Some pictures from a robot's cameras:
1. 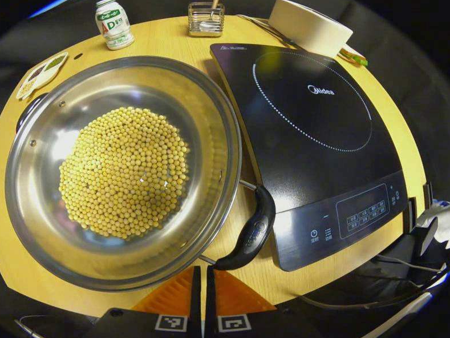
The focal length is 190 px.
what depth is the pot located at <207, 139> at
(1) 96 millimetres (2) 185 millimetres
2
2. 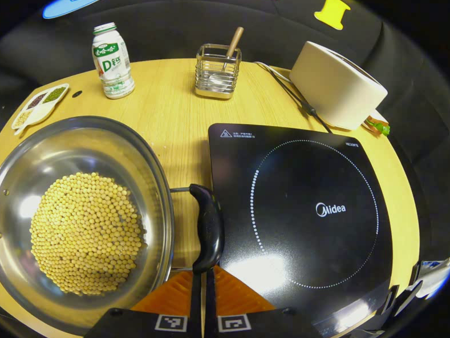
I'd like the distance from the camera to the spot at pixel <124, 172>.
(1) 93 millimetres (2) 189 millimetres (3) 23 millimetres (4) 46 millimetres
2
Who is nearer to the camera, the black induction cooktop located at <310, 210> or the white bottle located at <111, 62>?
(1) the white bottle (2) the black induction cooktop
2
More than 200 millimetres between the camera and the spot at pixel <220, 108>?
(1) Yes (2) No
1
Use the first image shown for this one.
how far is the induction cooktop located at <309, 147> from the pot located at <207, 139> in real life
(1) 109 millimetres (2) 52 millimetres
1
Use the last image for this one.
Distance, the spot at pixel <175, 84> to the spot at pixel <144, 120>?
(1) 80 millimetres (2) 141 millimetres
2
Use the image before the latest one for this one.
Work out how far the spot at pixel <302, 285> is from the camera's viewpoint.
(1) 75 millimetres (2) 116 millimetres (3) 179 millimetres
3
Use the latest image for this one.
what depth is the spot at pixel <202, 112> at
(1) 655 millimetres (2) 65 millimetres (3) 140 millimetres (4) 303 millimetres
4
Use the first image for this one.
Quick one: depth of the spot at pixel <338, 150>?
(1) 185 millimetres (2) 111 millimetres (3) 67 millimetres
1
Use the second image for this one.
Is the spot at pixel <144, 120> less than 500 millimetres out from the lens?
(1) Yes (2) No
1
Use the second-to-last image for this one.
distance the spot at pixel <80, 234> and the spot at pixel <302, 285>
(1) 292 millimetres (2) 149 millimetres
1
